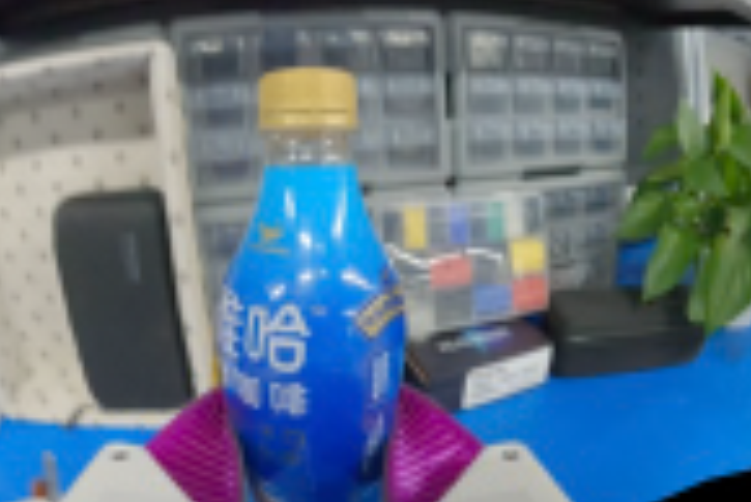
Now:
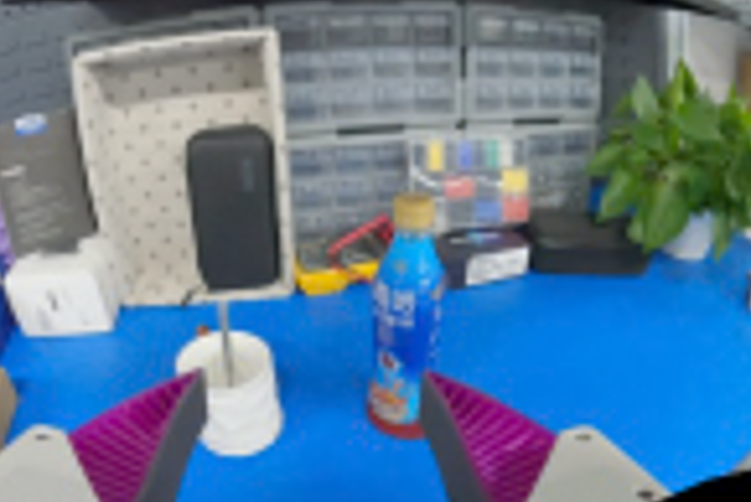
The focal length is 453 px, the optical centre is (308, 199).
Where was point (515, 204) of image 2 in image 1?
[528, 287]
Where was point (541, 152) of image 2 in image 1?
[558, 214]
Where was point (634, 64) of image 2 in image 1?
[651, 99]
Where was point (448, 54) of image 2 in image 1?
[428, 84]
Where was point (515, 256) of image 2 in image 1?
[532, 361]
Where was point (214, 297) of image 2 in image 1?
[109, 419]
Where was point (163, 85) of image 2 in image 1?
[41, 132]
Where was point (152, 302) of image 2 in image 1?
[35, 417]
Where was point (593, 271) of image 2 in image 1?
[633, 367]
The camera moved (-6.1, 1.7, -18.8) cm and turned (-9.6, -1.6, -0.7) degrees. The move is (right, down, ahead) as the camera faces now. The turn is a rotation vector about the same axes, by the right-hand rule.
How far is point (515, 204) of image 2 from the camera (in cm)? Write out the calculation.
Match in image 1: (528, 287)
Lens distortion: too large to triangulate
Estimated depth ≈ 63.9 cm
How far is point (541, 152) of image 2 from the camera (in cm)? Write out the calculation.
Match in image 1: (558, 214)
Lens distortion: too large to triangulate
Estimated depth ≈ 68.4 cm
